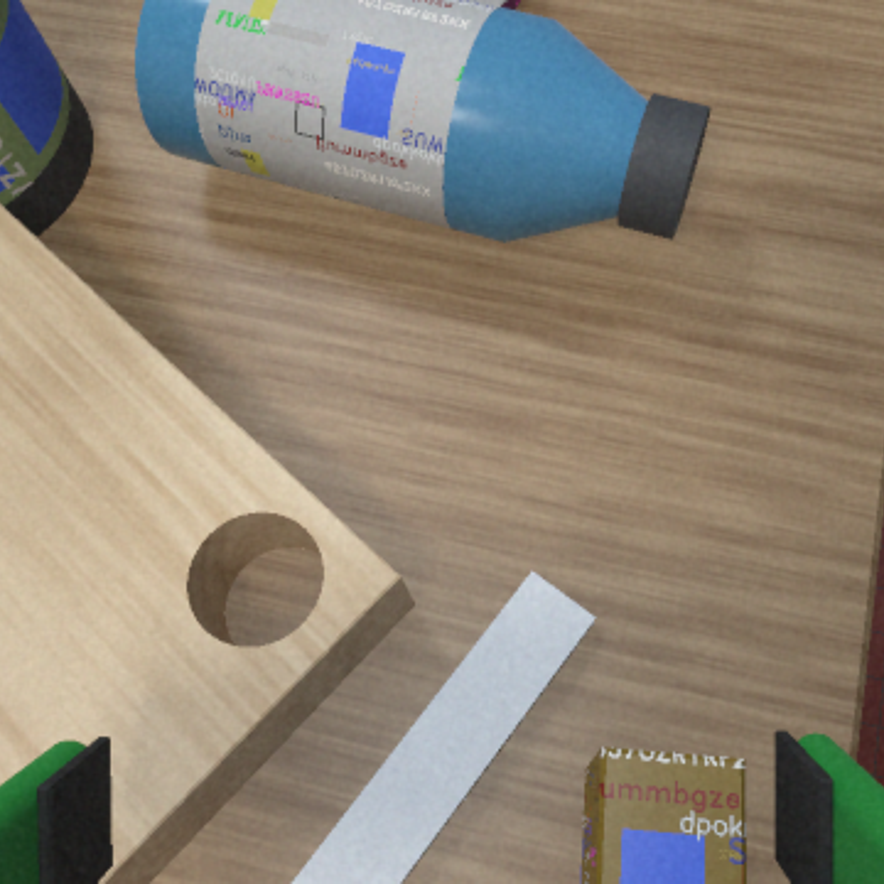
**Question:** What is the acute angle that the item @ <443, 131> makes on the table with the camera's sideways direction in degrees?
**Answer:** 20

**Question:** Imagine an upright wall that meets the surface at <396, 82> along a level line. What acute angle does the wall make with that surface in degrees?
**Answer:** 61

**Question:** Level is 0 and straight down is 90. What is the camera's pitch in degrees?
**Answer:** 67

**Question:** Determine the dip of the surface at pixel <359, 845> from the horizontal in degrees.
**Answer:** 0

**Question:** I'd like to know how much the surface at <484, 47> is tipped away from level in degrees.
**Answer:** 1

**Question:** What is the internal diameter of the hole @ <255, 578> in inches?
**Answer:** 1.1

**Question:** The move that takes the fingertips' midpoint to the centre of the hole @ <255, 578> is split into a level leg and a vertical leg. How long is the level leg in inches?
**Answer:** 2.2

